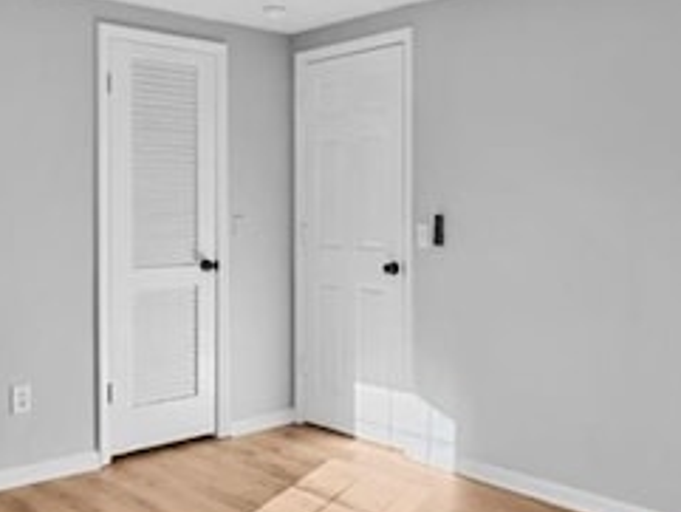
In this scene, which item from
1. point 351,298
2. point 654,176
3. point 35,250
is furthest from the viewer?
point 351,298

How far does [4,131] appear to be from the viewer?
12.8 feet

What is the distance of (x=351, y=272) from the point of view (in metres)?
4.76

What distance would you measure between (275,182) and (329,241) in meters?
0.49

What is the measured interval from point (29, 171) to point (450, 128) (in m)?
2.05

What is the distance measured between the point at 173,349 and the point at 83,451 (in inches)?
27.3

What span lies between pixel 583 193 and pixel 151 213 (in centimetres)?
221

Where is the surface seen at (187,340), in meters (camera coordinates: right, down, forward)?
(-0.84, 0.45, 4.67)

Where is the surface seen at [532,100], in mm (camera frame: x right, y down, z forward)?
(867, -712, 3811)

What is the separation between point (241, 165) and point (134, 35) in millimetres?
963

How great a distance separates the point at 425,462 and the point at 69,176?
2278 mm

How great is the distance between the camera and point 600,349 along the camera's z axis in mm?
3612

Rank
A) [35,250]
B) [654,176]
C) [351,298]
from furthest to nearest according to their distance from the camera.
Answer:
[351,298] > [35,250] > [654,176]

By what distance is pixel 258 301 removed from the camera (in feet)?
16.4

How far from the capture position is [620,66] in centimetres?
348

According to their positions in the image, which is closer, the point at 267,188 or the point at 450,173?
the point at 450,173

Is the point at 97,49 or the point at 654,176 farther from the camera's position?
the point at 97,49

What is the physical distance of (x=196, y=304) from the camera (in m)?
4.69

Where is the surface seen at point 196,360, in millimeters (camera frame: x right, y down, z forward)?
(-799, 565, 4709)

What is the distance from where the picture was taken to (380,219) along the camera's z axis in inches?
180

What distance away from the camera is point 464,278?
415 cm

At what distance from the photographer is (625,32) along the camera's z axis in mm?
3446

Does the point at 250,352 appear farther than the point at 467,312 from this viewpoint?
Yes
